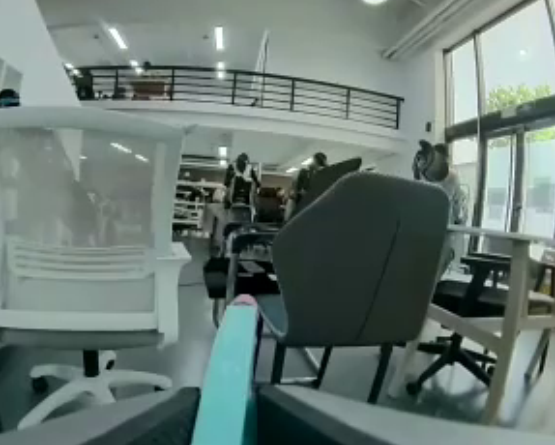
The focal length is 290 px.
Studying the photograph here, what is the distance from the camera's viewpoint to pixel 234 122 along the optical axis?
16.918 feet

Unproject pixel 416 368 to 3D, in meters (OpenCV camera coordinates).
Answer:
(0.741, 0.734, 1.387)

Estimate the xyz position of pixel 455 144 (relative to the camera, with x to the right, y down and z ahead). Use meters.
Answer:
(3.190, -1.389, 4.944)

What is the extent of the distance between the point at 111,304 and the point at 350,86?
6.135 meters

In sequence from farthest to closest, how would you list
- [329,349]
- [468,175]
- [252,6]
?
[252,6] > [468,175] > [329,349]

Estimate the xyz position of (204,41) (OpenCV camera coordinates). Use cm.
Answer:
(-152.2, -416.4, 595.3)

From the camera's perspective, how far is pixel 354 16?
17.556ft

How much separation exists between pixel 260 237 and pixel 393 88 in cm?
605.0

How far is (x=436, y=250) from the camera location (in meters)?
0.665

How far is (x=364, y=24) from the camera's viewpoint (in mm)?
5435

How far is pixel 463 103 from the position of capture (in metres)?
4.726

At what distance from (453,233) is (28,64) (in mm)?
3590

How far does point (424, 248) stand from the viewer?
652mm

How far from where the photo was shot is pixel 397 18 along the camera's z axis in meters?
5.504

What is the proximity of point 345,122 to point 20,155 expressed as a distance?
18.715 feet

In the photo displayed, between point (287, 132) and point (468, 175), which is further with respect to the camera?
point (287, 132)

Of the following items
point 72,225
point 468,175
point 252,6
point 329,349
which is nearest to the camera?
point 72,225

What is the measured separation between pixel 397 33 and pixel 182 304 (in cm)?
669.3

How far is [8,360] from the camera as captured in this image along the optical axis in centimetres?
78.4

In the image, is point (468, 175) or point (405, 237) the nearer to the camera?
point (405, 237)

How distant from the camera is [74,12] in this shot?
14.248 ft

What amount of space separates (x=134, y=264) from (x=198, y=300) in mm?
1496

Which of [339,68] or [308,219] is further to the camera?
[339,68]
